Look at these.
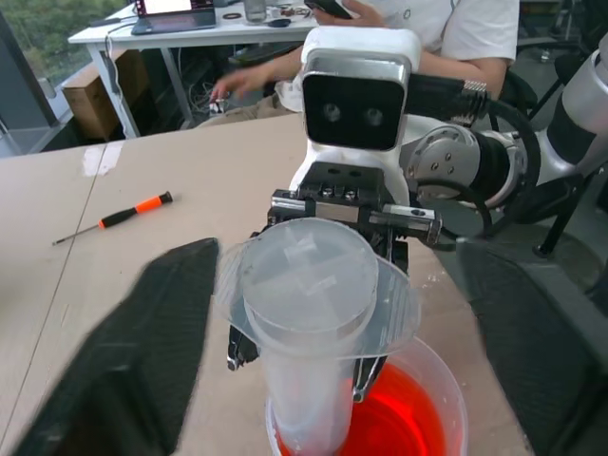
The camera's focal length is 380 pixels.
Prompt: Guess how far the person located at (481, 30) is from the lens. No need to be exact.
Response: approximately 775 mm

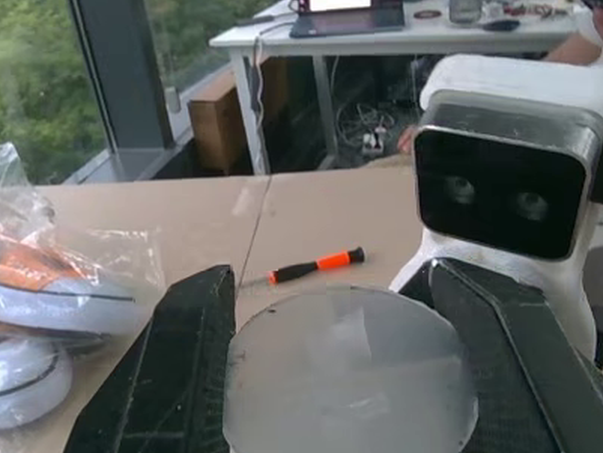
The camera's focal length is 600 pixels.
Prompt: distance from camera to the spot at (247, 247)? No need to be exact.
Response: approximately 593 mm

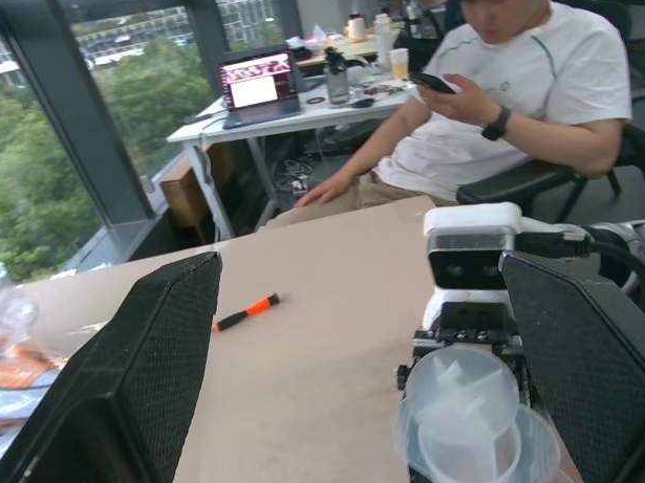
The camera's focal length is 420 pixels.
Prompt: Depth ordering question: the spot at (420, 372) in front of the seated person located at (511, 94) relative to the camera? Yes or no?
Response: yes

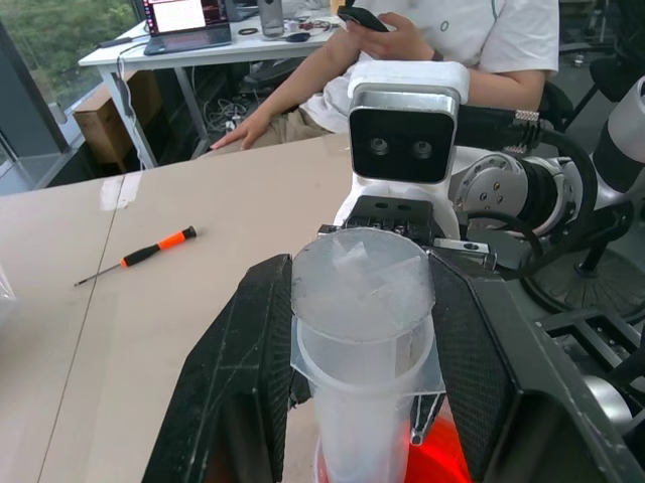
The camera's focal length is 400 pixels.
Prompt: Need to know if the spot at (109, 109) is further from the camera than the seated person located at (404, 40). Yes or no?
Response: yes

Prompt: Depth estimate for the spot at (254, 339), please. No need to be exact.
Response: approximately 66 mm

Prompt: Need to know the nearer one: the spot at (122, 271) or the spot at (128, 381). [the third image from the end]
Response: the spot at (128, 381)

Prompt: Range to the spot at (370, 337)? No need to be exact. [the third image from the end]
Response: approximately 100 mm

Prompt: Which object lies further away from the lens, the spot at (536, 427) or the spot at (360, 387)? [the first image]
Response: the spot at (360, 387)

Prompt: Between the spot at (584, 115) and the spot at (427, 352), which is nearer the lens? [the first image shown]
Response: the spot at (427, 352)

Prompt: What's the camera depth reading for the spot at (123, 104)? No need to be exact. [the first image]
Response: approximately 1305 mm

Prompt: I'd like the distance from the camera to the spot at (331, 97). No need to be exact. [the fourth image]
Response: approximately 907 mm

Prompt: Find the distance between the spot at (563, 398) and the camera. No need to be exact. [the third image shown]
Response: approximately 79 mm

